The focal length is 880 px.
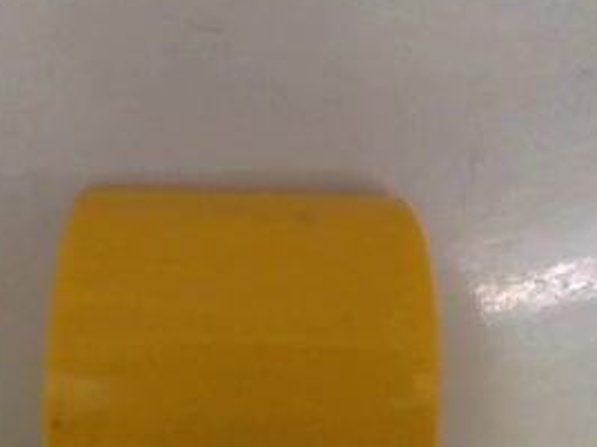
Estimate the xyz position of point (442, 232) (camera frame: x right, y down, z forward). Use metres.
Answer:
(0.014, 0.001, 0.088)

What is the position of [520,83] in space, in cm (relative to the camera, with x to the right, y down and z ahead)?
(2.1, -1.3, 8.5)

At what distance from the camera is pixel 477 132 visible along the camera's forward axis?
8.6 cm

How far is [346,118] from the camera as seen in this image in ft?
0.275

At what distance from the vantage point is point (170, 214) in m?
0.076

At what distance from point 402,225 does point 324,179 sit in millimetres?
10

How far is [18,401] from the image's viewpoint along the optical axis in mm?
87

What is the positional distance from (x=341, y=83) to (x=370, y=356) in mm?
27

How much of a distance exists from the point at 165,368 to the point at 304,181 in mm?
25

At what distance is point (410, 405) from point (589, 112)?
0.036m

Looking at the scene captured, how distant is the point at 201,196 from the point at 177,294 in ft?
0.042

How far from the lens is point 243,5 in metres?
0.080

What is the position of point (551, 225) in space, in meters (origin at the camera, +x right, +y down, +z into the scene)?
(0.025, 0.000, 0.089)

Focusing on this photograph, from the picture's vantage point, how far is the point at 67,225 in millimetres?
75

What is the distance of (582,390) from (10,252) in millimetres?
60

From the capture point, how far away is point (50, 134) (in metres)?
0.081

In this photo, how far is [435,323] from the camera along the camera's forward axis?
0.237 feet

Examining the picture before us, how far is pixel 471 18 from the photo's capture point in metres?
0.083
